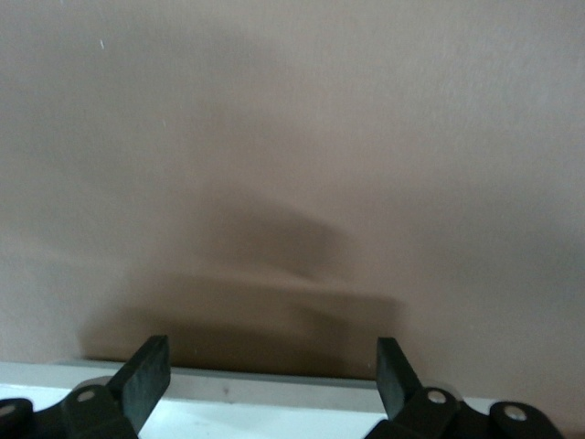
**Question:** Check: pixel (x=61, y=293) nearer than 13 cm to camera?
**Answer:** no

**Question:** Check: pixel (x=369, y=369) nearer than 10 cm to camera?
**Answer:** no

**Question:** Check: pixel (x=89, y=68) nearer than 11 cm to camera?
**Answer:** no

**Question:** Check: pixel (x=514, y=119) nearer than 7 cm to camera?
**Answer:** no

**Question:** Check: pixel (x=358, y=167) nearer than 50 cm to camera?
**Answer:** yes

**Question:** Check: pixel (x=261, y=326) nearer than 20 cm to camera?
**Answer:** no

